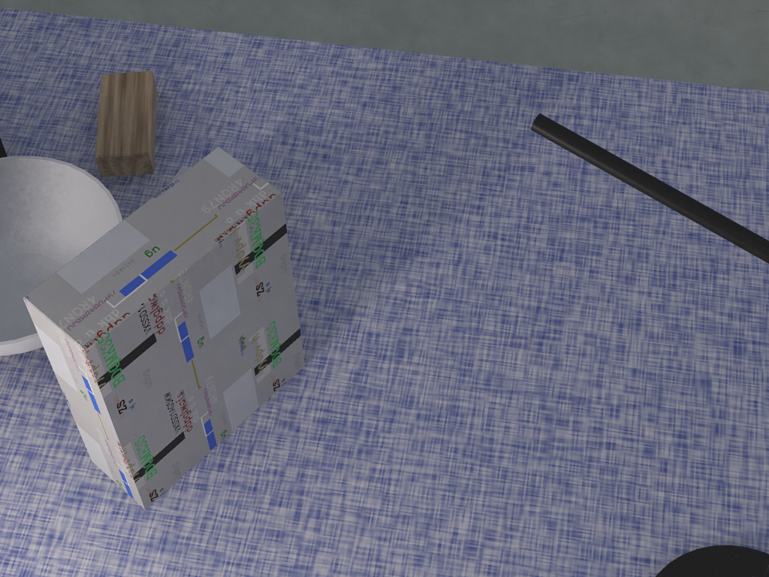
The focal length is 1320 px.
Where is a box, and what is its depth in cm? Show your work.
Location: (174, 324)
Opposite edges: (72, 413), (288, 245)
Size in the image = √((288 − 72)² + (413 − 245)²) = 274 px
Real size ≈ 19.0 cm
Depth = focal length × real size ÷ size in the image = 1320 × 19.0 ÷ 274 = 91.5 cm
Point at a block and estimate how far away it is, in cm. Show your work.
Location: (126, 124)
Opposite edges: (98, 122), (156, 125)
Size in the image = √((156 − 98)² + (125 − 122)²) = 58 px
Real size ≈ 5.0 cm
Depth = focal length × real size ÷ size in the image = 1320 × 5.0 ÷ 58 = 113.8 cm
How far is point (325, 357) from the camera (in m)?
1.035
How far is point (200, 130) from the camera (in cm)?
118.0
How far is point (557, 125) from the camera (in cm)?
62.3
